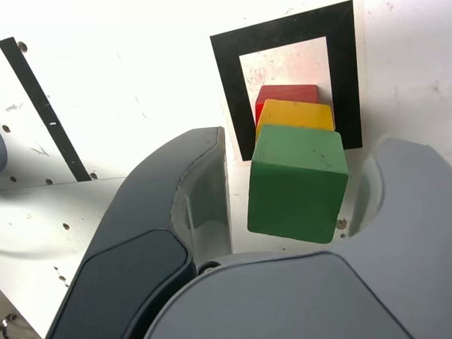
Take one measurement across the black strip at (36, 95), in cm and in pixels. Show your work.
Physical span ≈ 14.9 cm
Opposite edges: (5, 39), (83, 180)
Span in the image = √((83 - 5)² + (180 - 39)²) = 161 px
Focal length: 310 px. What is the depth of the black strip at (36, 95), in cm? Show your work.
Depth = focal length · physical span / span in the image = 310 · 14.9 / 161 = 28.7 cm
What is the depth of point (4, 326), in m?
2.202
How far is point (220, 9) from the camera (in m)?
0.215
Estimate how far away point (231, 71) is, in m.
0.236
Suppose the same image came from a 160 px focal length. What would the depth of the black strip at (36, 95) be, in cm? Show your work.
Depth = focal length · physical span / span in the image = 160 · 14.9 / 161 = 14.8 cm
